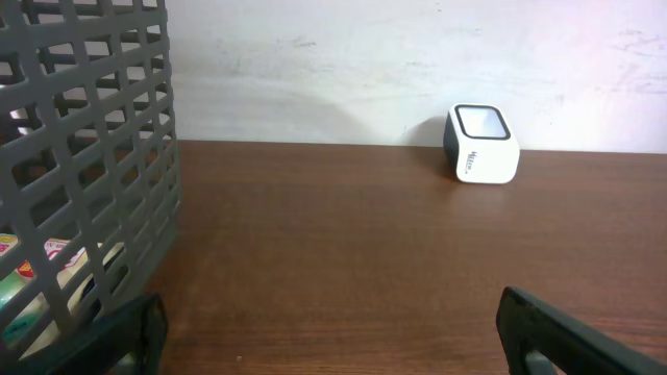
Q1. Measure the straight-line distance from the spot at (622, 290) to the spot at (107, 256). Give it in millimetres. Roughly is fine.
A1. roughly 470 millimetres

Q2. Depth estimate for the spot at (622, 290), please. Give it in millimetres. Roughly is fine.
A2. roughly 339 millimetres

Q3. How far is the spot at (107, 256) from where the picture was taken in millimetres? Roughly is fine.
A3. roughly 245 millimetres

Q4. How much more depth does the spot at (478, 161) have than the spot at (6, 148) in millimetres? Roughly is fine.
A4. roughly 358 millimetres

